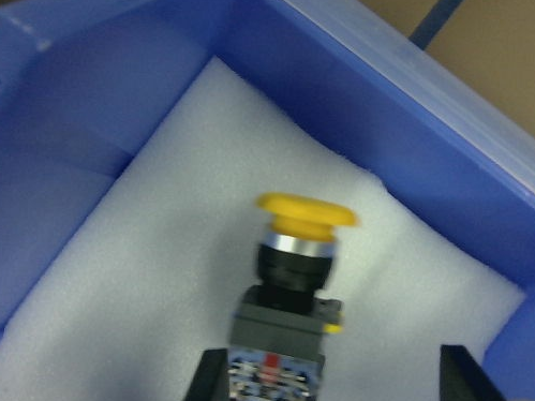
The gap from the gripper tips to the yellow-capped button seen at (291, 277) is around three centimetres.
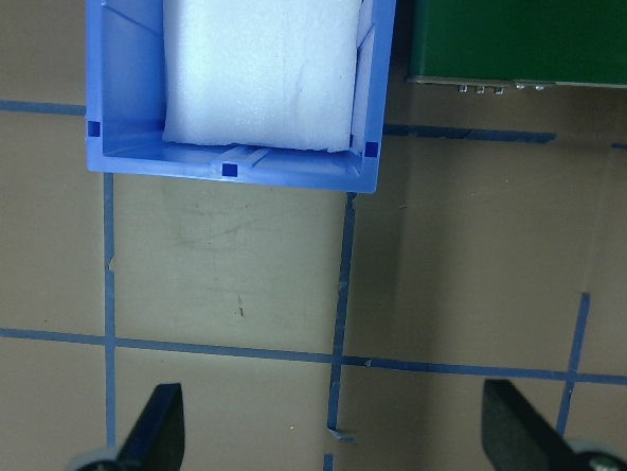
The gap from the gripper tips to the white foam liner seen at (262, 51) is around thirty-three centimetres.
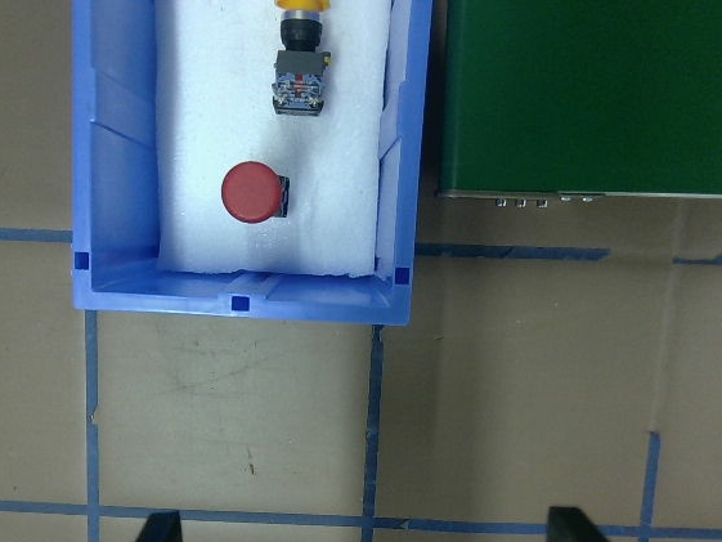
The gap from the gripper tips to the red button seen at (252, 192) is around twenty-five centimetres.
